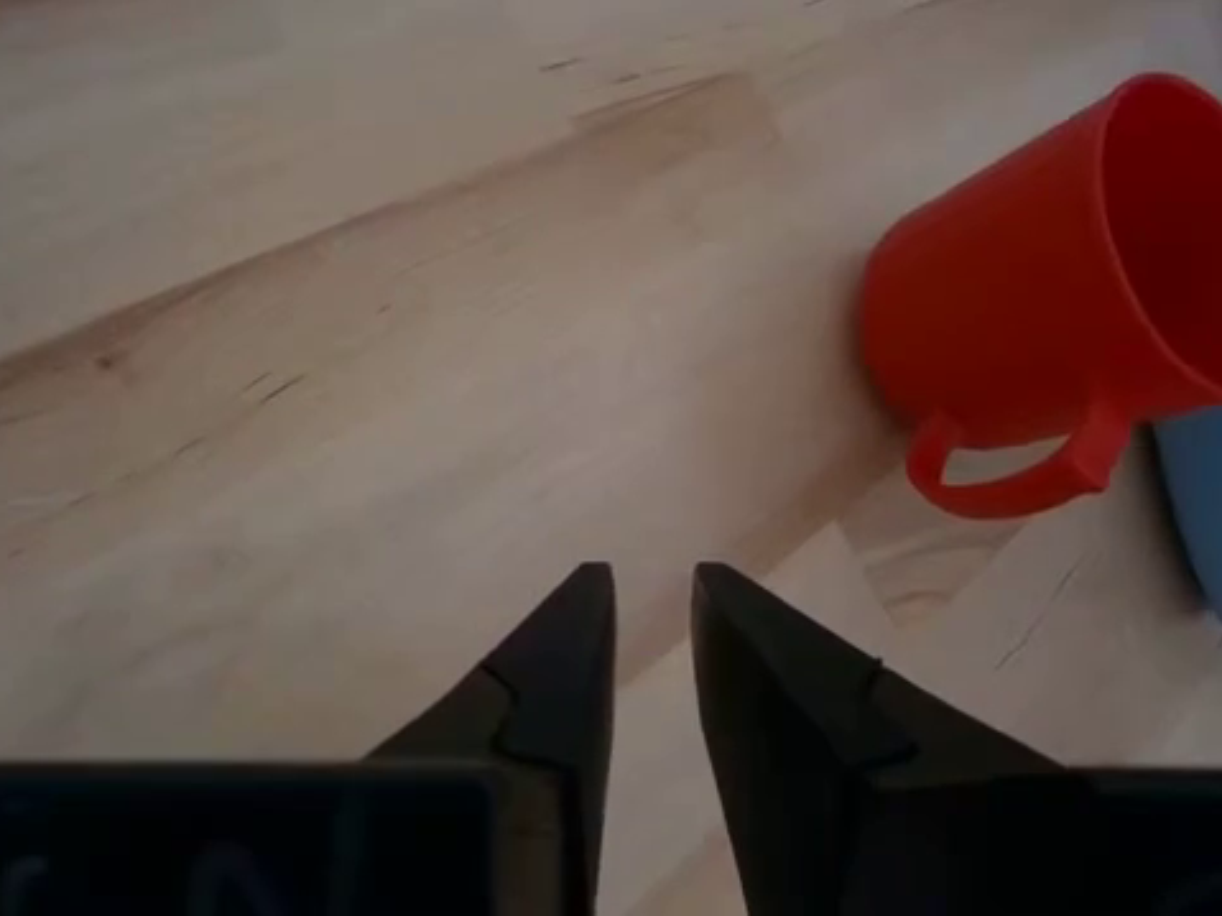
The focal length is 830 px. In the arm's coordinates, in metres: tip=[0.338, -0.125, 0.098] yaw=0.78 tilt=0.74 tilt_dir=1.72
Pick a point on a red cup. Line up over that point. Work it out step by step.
Red cup: at (1085, 289)
Where the gripper would land: (421, 629)
Offset right in the image ≈ 0.126 m
Offset up in the image ≈ 0.078 m
Image right, in the arm's axes = (cos(yaw), sin(yaw)) = (cos(0.78), sin(0.78)) = (0.711, 0.703)
Image up, in the arm's axes = (-sin(yaw), cos(yaw)) = (-0.703, 0.711)
Move = offset right × image right + offset up × image up = 0.126 × (0.711, 0.703) + 0.078 × (-0.703, 0.711) = (0.035, 0.144) m
Goal = tip + move = (0.338, -0.125) + (0.035, 0.144) = (0.373, 0.019) m
Length of the move = √(0.035² + 0.144²) = 0.148 m
Lined up before moving (within 0.02 m)? 0.148 ≥ 0.02, so no
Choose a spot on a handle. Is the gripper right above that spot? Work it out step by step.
Handle: at (1070, 473)
Where the gripper would land: (421, 629)
Offset right in the image ≈ 0.126 m
Offset up in the image ≈ 0.035 m
Image right, in the arm's axes = (cos(yaw), sin(yaw)) = (cos(0.78), sin(0.78)) = (0.711, 0.703)
Image up, in the arm's axes = (-sin(yaw), cos(yaw)) = (-0.703, 0.711)
Move = offset right × image right + offset up × image up = 0.126 × (0.711, 0.703) + 0.035 × (-0.703, 0.711) = (0.065, 0.113) m
Goal = tip + move = (0.338, -0.125) + (0.065, 0.113) = (0.403, -0.012) m
Length of the move = √(0.065² + 0.113²) = 0.130 m
Lined up (within 0.02 m)? 0.130 ≥ 0.02, so no
